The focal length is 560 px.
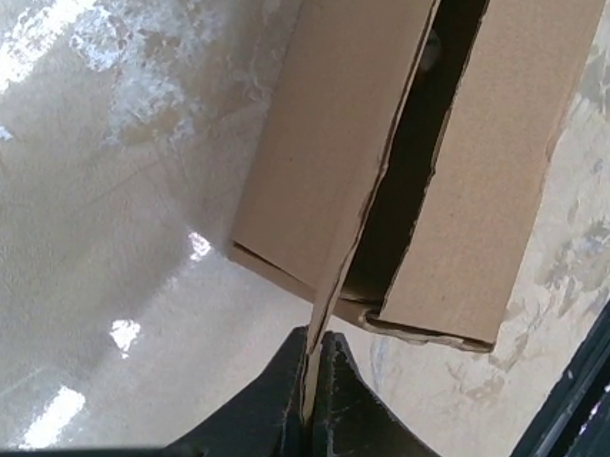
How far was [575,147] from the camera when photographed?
290mm

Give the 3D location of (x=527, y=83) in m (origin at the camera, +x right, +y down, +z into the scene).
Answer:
(0.060, -0.039, 0.146)

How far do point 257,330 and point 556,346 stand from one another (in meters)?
0.185

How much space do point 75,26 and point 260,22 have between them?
6.3 centimetres

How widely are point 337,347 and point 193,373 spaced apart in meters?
0.111

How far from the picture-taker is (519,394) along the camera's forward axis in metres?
0.301

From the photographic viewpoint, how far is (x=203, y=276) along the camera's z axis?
0.215 metres

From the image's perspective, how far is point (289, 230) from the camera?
0.178 meters

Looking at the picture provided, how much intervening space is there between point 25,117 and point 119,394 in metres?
0.101

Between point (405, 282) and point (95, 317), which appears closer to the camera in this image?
point (405, 282)

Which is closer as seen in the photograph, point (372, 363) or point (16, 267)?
point (16, 267)

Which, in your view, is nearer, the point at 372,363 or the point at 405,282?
the point at 405,282

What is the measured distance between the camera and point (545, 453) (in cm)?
32.1

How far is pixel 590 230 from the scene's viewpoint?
1.006ft

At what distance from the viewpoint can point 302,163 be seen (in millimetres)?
179

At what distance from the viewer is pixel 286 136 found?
194 millimetres

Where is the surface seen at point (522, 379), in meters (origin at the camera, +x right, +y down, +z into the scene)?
(0.122, 0.084, 0.300)
